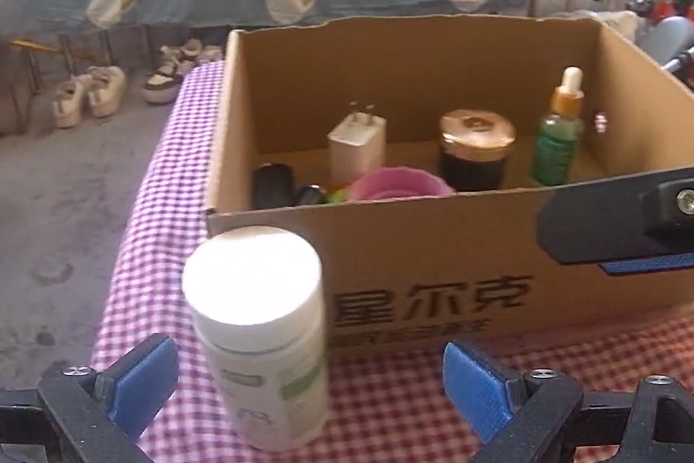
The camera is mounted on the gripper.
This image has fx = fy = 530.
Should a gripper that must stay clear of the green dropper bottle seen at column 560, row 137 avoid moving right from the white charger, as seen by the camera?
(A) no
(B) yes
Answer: B
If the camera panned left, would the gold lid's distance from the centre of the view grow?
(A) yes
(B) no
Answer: A
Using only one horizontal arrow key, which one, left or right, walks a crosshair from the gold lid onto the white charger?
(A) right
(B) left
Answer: B
